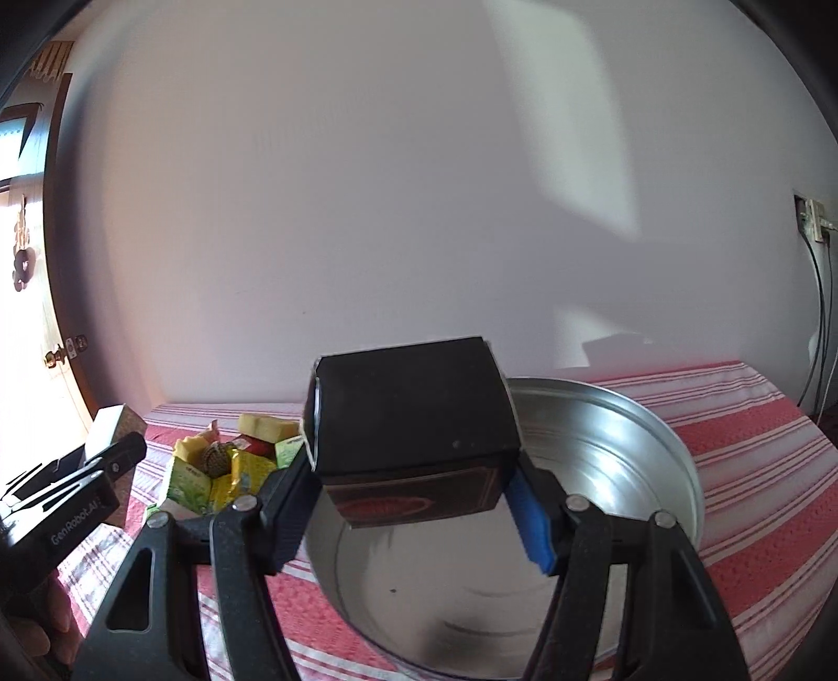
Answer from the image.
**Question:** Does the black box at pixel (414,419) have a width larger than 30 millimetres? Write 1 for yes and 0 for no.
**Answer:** 1

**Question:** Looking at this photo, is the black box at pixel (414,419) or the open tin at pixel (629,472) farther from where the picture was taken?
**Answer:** open tin

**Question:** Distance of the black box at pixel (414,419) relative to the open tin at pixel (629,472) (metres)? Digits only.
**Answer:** 0.221

